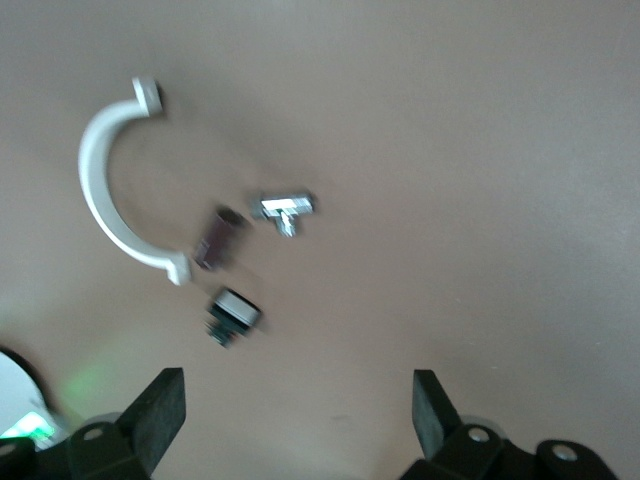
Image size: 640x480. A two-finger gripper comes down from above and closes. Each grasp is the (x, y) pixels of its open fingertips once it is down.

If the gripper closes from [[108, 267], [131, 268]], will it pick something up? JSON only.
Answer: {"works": false, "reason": "misses"}

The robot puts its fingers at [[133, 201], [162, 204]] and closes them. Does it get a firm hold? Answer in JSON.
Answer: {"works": false, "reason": "misses"}

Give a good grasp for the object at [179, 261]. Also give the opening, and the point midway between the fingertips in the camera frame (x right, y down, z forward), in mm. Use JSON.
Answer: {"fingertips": [[77, 186], [125, 194]], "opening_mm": 59, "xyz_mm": [-234, -57, 406]}

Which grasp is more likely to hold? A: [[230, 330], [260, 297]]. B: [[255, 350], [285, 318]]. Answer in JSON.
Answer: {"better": "A", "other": "misses"}

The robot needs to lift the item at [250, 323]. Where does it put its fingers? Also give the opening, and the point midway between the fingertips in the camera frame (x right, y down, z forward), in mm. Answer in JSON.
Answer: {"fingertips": [[203, 287], [269, 331]], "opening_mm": 86, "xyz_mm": [-94, 71, 421]}

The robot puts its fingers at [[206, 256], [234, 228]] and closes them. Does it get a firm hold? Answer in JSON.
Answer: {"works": false, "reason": "too_narrow"}

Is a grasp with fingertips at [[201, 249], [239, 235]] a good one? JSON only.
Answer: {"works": false, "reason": "finger_hits_object"}

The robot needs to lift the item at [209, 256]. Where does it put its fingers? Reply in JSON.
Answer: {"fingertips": [[202, 227], [241, 251]]}

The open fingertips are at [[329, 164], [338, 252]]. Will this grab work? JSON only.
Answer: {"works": false, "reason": "misses"}

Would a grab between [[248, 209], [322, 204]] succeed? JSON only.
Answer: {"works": true}

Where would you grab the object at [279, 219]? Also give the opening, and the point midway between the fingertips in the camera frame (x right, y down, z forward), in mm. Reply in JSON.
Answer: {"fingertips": [[281, 184], [289, 243]], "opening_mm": 59, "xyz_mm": [-36, -29, 375]}

